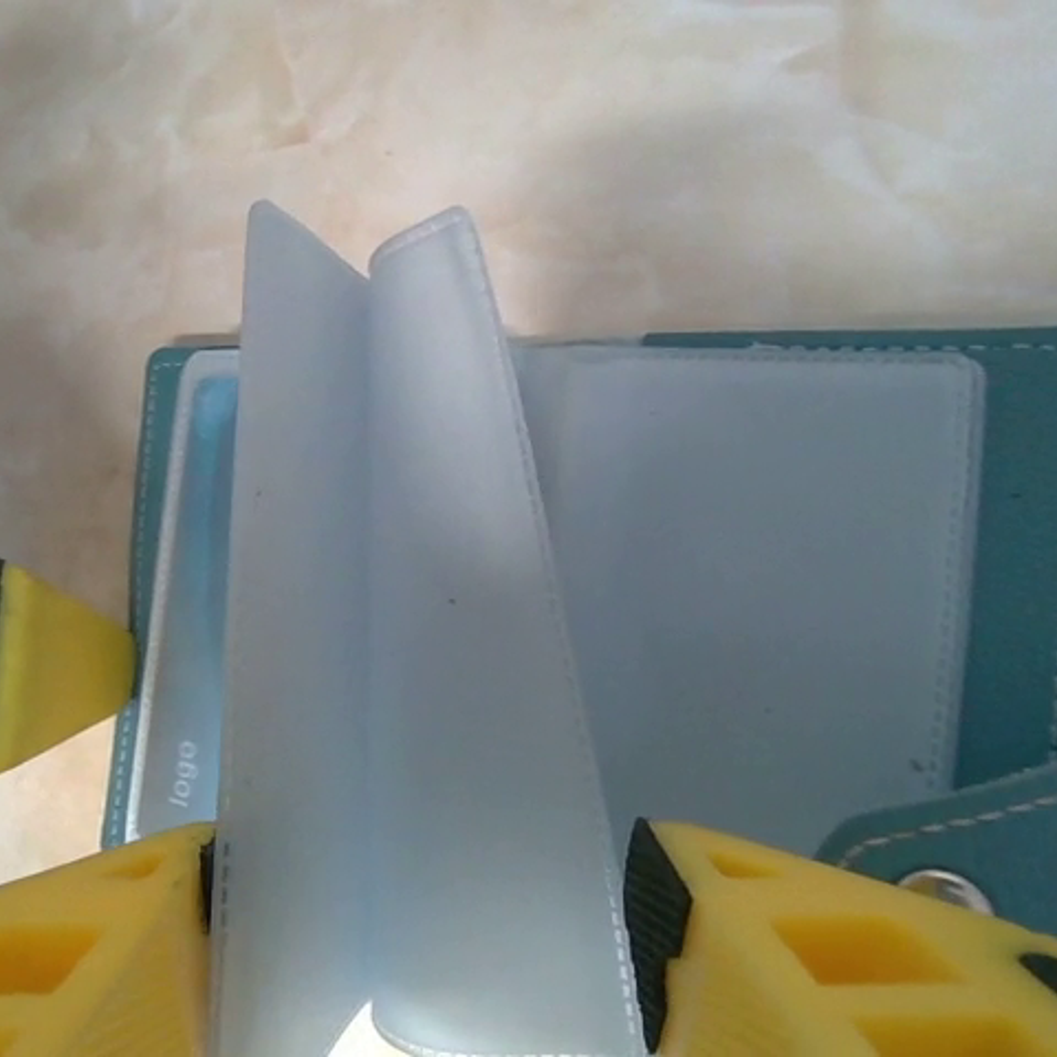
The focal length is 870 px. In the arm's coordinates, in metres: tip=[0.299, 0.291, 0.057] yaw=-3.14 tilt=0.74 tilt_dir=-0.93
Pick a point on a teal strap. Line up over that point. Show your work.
Teal strap: pixel (994, 826)
Where the gripper would land: (507, 831)
Offset right in the picture ≈ 0.054 m
Offset up in the picture ≈ 0.002 m
Picture right, in the arm's axes = (cos(yaw), sin(yaw)) = (cos(-3.14), sin(-3.14)) = (-1.000, -0.002)
Picture up, in the arm's axes = (-sin(yaw), cos(yaw)) = (0.002, -1.000)
Move = offset right × picture right + offset up × picture up = 0.054 × (-1.000, -0.002) + 0.002 × (0.002, -1.000) = (-0.054, -0.002) m
New position = tip + move = (0.299, 0.291) + (-0.054, -0.002) = (0.245, 0.289) m
Length of the move = √((-0.054)² + (-0.002)²) = 0.054 m
Already lined up (within 0.02 m)? 0.054 ≥ 0.02, so no
